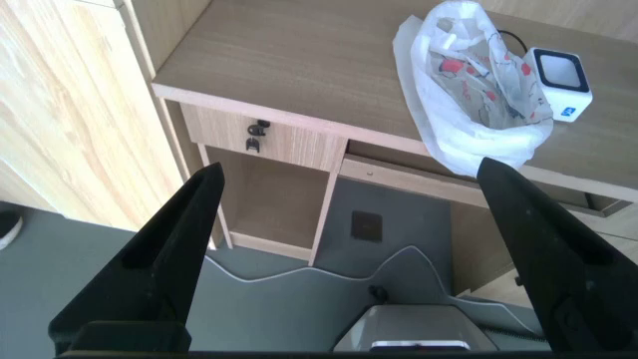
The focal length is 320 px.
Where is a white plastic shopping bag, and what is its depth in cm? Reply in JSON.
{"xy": [469, 90], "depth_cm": 58.5}
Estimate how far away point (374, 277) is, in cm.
110.2
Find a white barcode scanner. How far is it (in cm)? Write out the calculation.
Location: (560, 82)
Edges: (548, 49), (579, 115)
Span in the image = √((579 - 548)² + (115 - 49)²) = 73 px
True span ≈ 13.0 cm
Depth = focal length × true span / span in the image = 320 × 13.0 / 73 = 57.0 cm
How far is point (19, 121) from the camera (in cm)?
64.0
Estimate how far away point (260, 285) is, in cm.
104.9
